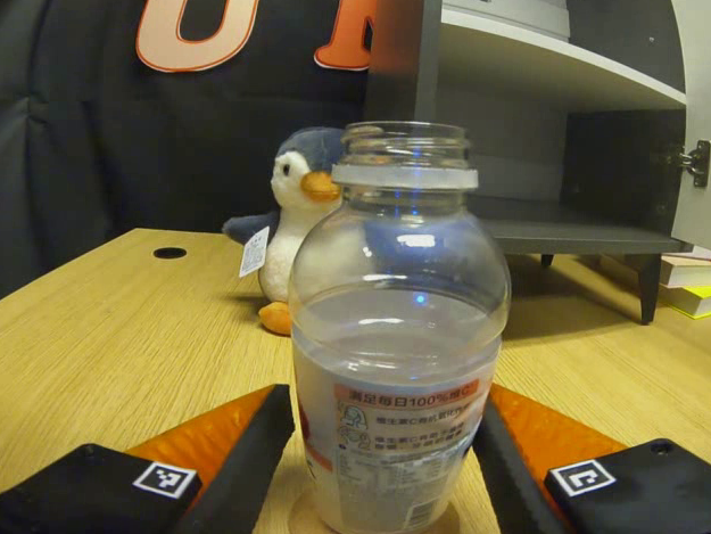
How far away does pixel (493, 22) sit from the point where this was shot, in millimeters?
Estimated at 219 millimeters.

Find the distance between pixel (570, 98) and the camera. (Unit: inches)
Depth: 15.6 inches.

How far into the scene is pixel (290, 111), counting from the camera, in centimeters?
It's 62.7 centimeters away.

